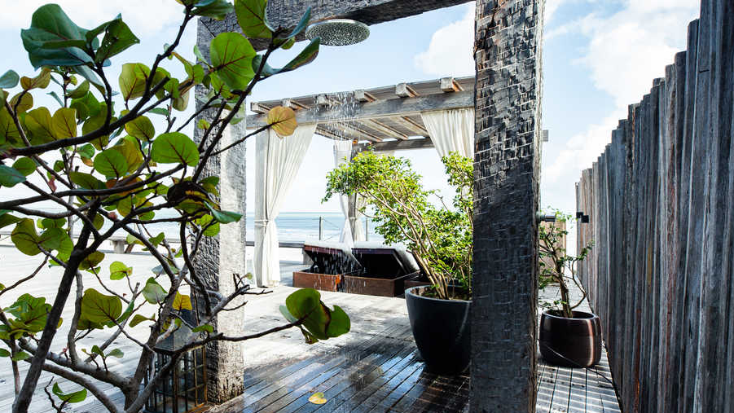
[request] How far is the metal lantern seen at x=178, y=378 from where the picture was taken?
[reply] 120in
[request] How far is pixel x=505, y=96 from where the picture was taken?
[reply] 89in
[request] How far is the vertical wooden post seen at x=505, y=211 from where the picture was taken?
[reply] 89in
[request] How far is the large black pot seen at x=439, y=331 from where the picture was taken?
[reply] 141in
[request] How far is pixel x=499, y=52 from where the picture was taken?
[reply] 89in
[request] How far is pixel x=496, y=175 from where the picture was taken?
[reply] 90in
